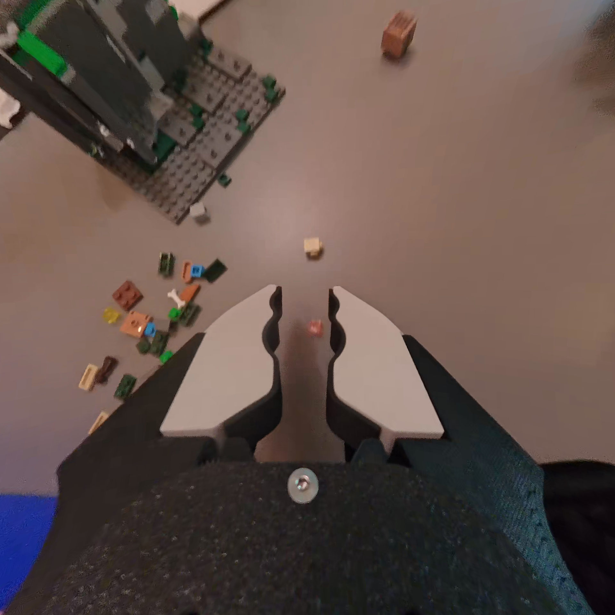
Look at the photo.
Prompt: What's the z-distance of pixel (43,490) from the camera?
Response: About 6.8 in

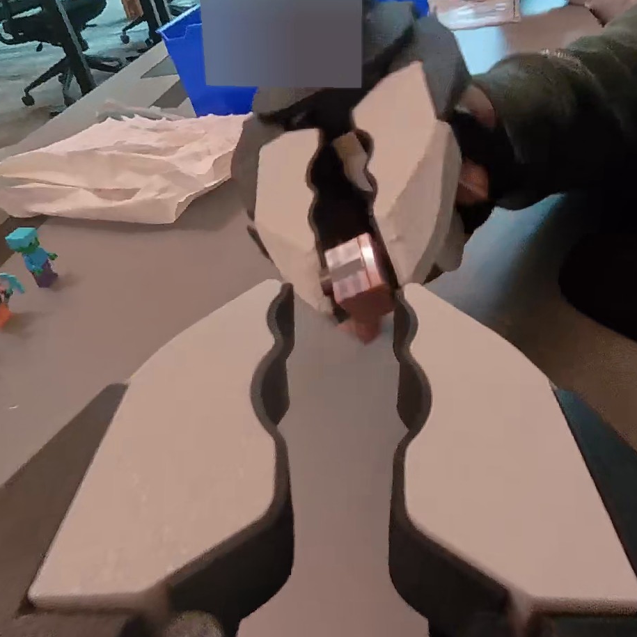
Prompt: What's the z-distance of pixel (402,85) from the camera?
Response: About 7.6 in

